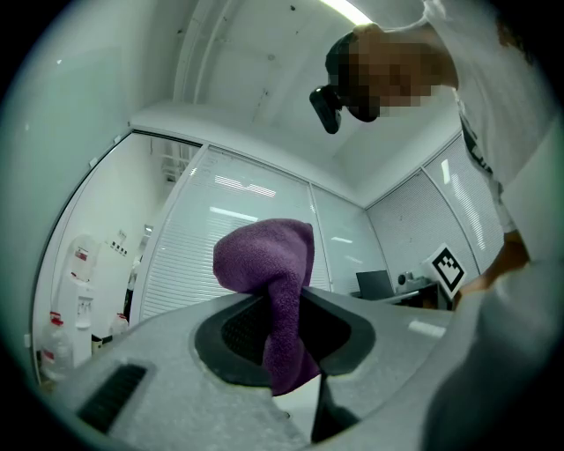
- d_depth(the spot at column 367, row 224, the spot at column 374, row 266): 422 millimeters
- the spot at column 289, row 133 compared to the spot at column 241, row 245, nearer: the spot at column 241, row 245
- the cloth @ column 269, row 264 depth value: 89 millimeters
- point-to-point distance the spot at column 289, row 133–the spot at column 249, row 243: 2679 millimeters
- the spot at column 293, row 137 distance from viewpoint: 2145 millimeters
